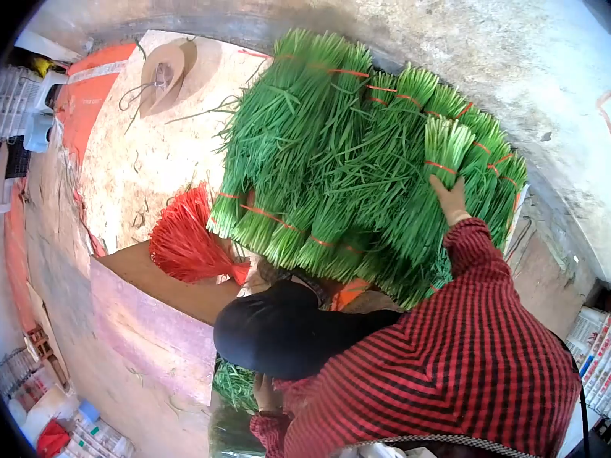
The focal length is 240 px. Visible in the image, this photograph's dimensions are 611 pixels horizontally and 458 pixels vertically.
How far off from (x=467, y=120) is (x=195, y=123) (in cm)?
85.1

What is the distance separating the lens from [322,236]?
2.098ft

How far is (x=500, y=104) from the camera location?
40.9 cm

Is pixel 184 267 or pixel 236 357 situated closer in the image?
pixel 236 357

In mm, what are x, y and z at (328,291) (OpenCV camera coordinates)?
(70, 196, 712)

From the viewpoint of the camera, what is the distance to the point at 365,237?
2.082 ft

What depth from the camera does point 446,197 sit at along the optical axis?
0.457 m

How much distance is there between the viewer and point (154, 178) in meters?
0.722

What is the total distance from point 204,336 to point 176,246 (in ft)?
1.085

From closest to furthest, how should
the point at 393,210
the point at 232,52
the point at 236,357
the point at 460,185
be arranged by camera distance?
1. the point at 236,357
2. the point at 460,185
3. the point at 393,210
4. the point at 232,52

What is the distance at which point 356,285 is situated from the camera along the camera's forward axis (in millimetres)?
806

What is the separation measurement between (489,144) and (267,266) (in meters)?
0.776

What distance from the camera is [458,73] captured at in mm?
419

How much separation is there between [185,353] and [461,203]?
0.761 meters

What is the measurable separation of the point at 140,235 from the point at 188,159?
1.184ft

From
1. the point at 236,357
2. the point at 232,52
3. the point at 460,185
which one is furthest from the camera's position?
the point at 232,52

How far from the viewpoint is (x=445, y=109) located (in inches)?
20.01

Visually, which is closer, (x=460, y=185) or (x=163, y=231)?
(x=460, y=185)

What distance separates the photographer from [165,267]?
2.231 ft

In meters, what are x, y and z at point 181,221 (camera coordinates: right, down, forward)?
(-0.392, -0.025, 0.666)

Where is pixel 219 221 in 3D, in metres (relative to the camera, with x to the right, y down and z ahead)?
(-0.250, -0.021, 0.653)

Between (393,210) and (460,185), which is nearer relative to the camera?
(460,185)

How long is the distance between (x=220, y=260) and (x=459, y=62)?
0.891 meters
